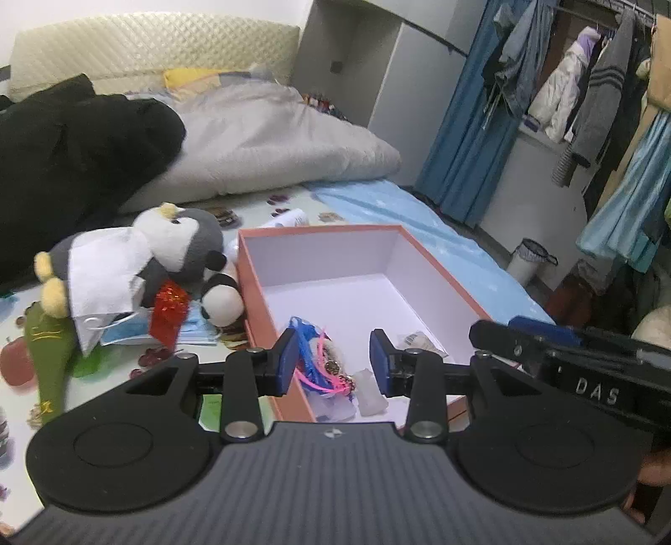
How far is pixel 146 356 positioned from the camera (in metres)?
0.365

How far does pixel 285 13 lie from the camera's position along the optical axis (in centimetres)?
152.8

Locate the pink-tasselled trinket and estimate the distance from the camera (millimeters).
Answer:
(329, 375), 358 millimeters

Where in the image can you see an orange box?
(445, 268)

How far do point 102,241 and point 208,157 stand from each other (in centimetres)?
34.2

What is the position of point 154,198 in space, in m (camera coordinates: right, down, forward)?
(-0.355, -0.128, 0.536)

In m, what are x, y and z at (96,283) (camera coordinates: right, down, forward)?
(-0.299, 0.024, 0.310)

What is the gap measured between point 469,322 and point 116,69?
196.2cm

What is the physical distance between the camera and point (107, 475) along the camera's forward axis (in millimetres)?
36

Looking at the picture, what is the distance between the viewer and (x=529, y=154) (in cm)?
187.0

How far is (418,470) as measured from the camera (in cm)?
4.7

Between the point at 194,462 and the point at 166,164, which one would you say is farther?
the point at 166,164

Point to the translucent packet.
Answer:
(371, 392)

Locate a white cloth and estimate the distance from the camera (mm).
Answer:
(105, 277), 322 mm

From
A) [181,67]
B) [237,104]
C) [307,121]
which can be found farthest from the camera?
[181,67]

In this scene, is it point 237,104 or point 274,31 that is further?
point 274,31

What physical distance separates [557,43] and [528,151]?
2.831ft

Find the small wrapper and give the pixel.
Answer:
(420,342)

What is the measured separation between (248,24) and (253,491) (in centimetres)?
206.1

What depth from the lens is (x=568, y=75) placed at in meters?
0.994

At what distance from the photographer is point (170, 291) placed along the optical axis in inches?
15.98

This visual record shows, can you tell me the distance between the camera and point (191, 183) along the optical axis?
588mm
